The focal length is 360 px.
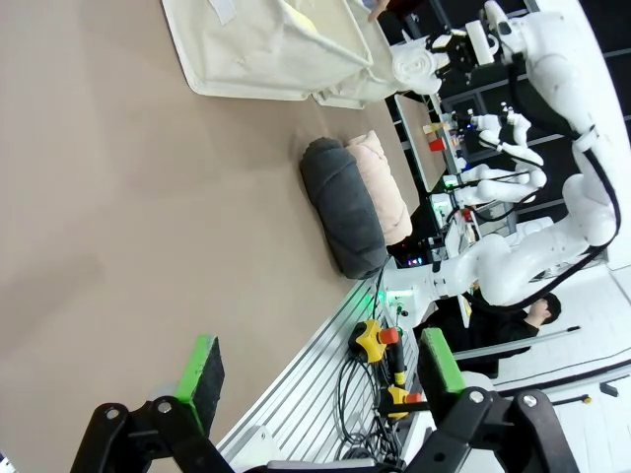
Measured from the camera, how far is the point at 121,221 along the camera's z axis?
0.820ft

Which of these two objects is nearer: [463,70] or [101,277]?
[101,277]

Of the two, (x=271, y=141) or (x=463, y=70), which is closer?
(x=271, y=141)

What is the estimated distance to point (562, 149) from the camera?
3.586 m

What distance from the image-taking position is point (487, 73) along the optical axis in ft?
11.763

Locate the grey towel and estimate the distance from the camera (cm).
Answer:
[343, 207], 49.1 cm

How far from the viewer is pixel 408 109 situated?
1998mm

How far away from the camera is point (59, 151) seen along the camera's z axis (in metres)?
0.210

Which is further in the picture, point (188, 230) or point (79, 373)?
point (188, 230)

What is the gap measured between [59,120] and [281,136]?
317 millimetres

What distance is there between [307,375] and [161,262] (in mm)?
449

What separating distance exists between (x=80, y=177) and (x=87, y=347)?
0.122 metres

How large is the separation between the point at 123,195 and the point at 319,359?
0.540 m

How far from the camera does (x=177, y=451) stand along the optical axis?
7.6 cm

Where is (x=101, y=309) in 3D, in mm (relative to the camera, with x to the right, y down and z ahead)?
(-150, 48, 218)

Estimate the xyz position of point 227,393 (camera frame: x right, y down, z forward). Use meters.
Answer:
(-0.079, 0.137, 0.297)

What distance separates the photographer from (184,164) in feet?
1.054

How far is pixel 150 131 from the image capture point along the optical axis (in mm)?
290
